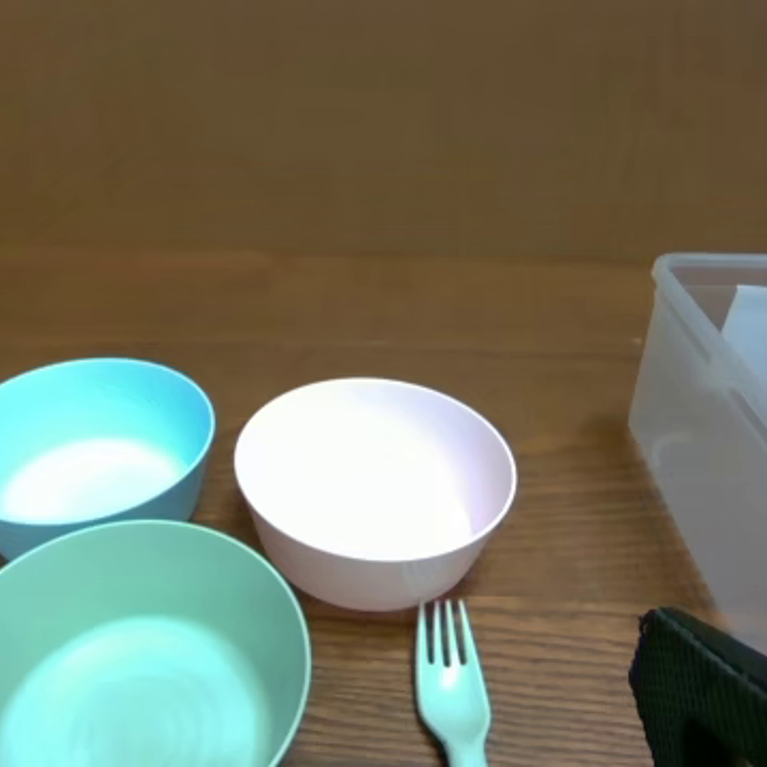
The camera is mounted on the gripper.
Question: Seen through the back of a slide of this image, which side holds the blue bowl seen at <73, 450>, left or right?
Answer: Right

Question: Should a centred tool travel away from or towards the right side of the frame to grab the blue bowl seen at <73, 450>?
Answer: Away from

